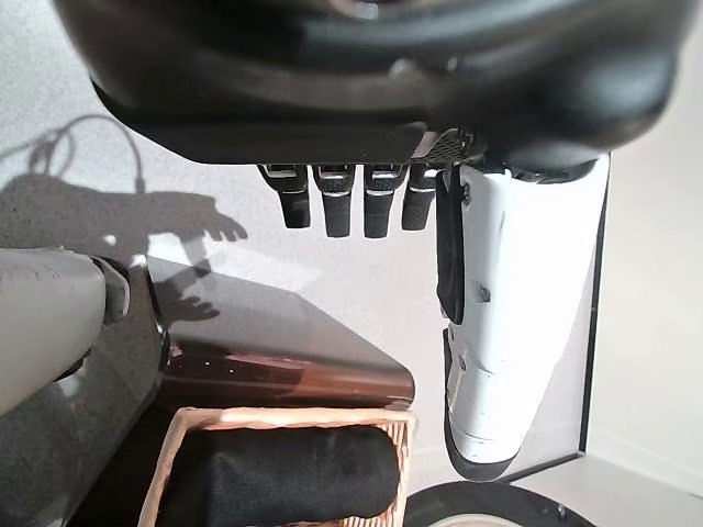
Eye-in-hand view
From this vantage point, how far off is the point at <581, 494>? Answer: Roughly 136 cm from the viewpoint.
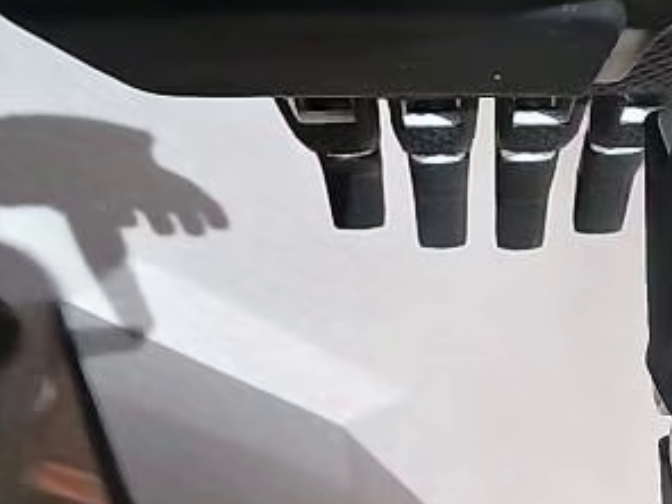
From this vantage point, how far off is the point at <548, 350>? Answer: Roughly 84 cm from the viewpoint.
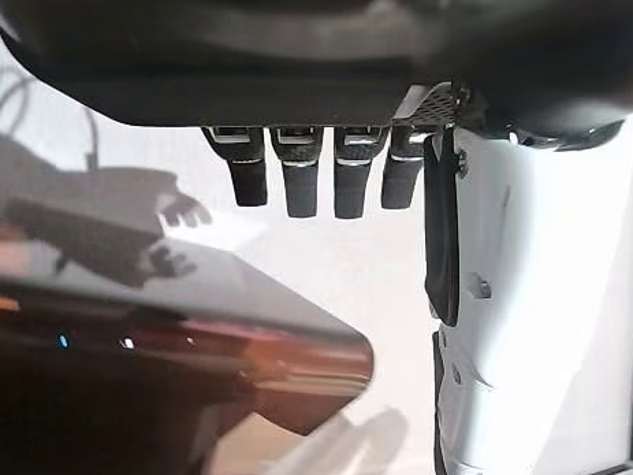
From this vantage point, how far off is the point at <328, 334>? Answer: Roughly 36 cm from the viewpoint.
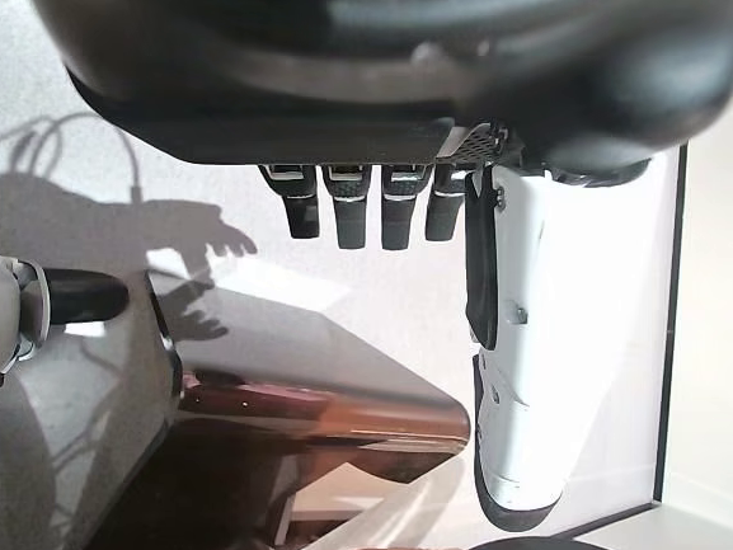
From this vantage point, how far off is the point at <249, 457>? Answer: Roughly 28 cm from the viewpoint.
